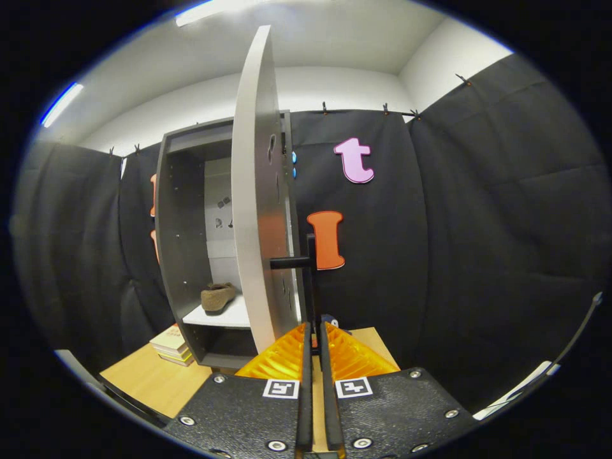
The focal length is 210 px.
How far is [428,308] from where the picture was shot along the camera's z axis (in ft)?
3.01

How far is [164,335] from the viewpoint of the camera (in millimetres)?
611

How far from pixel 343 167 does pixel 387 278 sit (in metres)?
0.64

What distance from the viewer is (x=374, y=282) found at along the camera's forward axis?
0.92m

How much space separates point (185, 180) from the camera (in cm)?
56.8

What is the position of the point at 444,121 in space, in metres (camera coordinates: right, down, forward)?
(0.680, -0.633, 0.734)

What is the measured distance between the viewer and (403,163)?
3.048ft

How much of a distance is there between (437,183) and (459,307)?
2.346 ft

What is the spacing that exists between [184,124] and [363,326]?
5.639 feet

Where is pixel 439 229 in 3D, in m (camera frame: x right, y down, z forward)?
(0.660, -0.005, 0.885)

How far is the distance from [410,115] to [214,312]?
4.622ft

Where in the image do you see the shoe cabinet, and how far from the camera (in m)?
(196, 255), 0.623 m

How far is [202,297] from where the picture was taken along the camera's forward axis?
0.49 metres

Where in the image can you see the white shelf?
(222,315)

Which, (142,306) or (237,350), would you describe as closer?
(237,350)

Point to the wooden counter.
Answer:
(153, 379)

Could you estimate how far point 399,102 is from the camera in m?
1.05

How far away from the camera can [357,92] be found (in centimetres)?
107.0

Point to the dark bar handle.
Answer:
(311, 281)

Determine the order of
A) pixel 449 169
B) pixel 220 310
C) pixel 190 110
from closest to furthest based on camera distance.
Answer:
1. pixel 220 310
2. pixel 449 169
3. pixel 190 110
